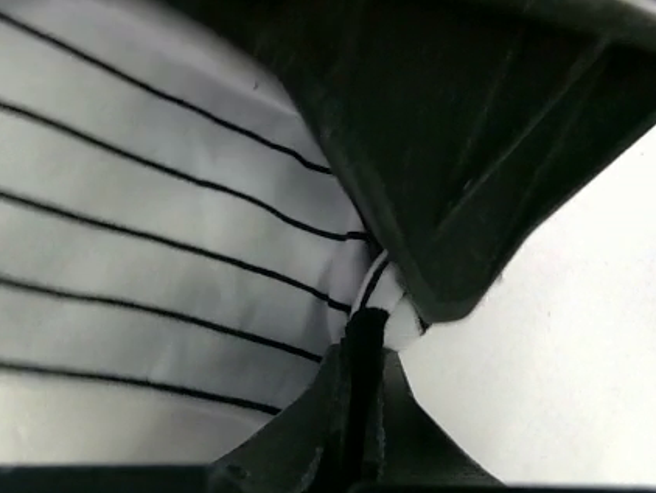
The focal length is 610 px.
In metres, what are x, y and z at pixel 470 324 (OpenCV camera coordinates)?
(0.042, 0.023, 0.177)

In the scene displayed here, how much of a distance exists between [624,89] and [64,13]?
0.126m

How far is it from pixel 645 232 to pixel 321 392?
0.545 feet

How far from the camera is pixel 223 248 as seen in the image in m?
0.154

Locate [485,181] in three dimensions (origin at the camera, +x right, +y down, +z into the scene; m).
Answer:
(0.029, -0.012, 0.109)

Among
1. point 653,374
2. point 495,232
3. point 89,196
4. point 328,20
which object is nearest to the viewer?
point 328,20

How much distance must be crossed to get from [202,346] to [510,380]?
0.304 feet

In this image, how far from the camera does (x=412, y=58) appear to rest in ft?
0.282

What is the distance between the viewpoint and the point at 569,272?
0.198m

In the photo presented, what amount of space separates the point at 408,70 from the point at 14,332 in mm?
99

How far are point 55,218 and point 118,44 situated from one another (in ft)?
0.151

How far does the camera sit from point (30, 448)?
0.421ft

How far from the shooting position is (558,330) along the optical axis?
19.1 centimetres

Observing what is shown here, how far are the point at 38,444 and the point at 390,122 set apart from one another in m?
0.098

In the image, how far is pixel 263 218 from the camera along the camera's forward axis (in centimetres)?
16.0

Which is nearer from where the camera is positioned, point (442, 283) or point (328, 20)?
point (328, 20)

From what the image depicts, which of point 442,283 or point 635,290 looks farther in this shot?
point 635,290

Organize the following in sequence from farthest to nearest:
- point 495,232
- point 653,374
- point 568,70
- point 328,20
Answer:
point 653,374 → point 495,232 → point 568,70 → point 328,20

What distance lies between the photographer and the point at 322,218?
167mm

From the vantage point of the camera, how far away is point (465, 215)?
0.372 feet

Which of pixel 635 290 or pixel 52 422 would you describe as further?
pixel 635 290

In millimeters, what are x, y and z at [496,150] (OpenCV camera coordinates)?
(29, -17, 105)

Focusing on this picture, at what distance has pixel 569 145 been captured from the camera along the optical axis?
0.358ft
